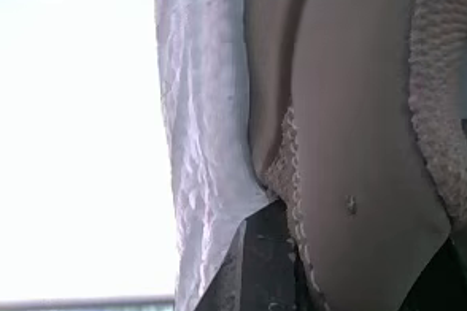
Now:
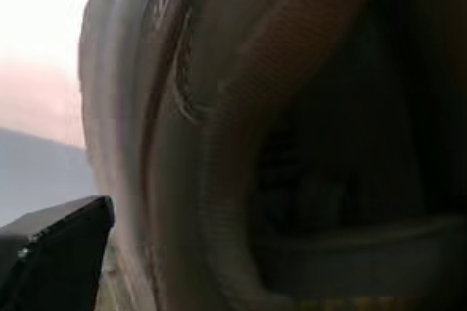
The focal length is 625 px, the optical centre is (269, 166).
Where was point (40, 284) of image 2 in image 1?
on the gripper
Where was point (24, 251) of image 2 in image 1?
on the gripper
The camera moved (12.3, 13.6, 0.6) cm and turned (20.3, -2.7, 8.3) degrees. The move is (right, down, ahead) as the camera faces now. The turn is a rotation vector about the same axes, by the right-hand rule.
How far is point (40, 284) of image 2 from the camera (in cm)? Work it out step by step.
Match in image 1: it moves with the camera, so can't triangulate
Depth by eye ≈ 7.3 cm
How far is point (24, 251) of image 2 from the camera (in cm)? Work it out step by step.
Match in image 1: it moves with the camera, so can't triangulate
Depth by eye ≈ 7.2 cm
